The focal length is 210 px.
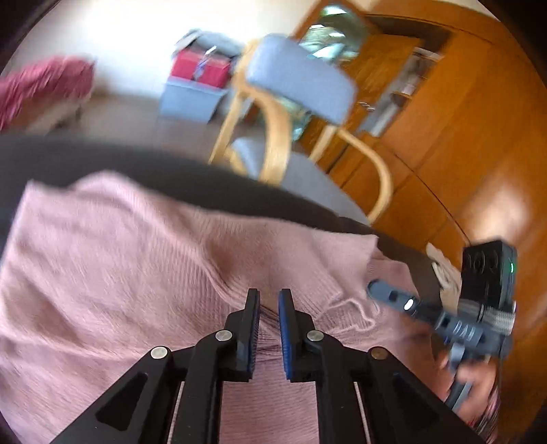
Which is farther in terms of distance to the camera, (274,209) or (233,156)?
(233,156)

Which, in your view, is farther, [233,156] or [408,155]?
[408,155]

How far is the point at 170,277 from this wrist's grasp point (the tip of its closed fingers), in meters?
0.07

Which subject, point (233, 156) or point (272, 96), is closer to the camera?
point (272, 96)

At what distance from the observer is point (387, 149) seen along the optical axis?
4.117 ft

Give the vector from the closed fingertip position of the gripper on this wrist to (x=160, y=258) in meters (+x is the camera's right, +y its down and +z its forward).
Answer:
(-0.080, -0.020, 0.012)

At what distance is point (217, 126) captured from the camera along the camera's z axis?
179.4cm

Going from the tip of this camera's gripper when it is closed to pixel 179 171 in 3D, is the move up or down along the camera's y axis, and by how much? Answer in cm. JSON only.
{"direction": "up", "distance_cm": 12.0}

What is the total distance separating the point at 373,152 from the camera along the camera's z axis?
69.6 centimetres

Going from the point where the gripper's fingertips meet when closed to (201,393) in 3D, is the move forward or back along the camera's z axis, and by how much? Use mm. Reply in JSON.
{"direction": "back", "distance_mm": 83}

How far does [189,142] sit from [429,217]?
169.8cm

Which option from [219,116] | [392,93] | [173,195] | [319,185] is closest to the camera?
[173,195]

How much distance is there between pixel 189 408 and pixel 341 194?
760 millimetres

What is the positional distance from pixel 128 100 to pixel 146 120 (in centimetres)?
54.8

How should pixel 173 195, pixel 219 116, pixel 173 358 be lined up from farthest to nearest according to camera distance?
pixel 219 116 → pixel 173 195 → pixel 173 358

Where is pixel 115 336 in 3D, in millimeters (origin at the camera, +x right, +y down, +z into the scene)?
(-105, 68, 106)

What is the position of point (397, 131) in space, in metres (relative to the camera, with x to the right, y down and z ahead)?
(0.919, -0.766, 1.167)

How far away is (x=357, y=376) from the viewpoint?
2.41 inches

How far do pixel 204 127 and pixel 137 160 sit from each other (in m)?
1.74

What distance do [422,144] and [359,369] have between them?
148.7 cm

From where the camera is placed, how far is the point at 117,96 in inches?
53.67

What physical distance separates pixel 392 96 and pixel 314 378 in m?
2.13

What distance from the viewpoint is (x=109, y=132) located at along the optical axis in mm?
1009

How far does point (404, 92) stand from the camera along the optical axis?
135.3cm

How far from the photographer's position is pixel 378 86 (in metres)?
1.52

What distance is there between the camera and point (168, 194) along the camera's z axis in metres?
0.22

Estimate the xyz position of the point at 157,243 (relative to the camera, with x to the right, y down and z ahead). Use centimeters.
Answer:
(-8.5, 0.4, 14.7)
